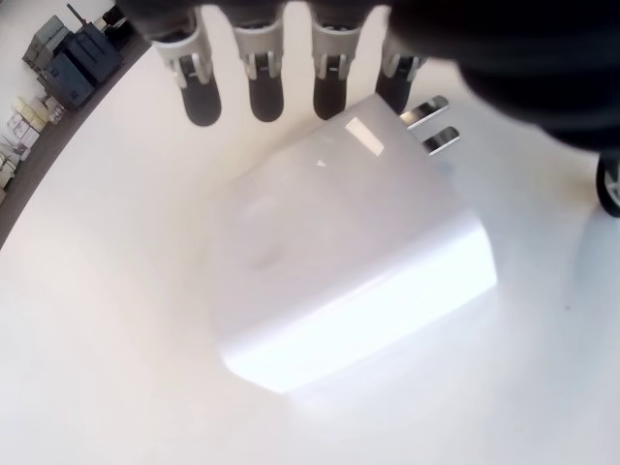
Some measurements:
Comparing how far the spot at pixel [116, 406] and the spot at pixel [46, 112] are from the camera, the farther is the spot at pixel [46, 112].
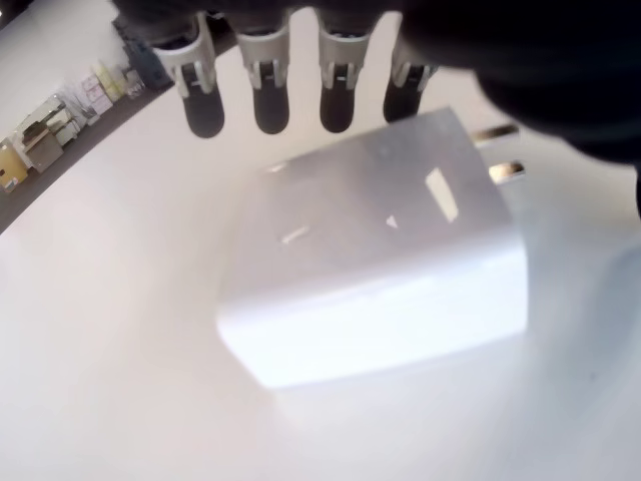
Comparing how far the spot at pixel [578, 299] and the spot at pixel [114, 23] are from the camera, the farther is the spot at pixel [114, 23].
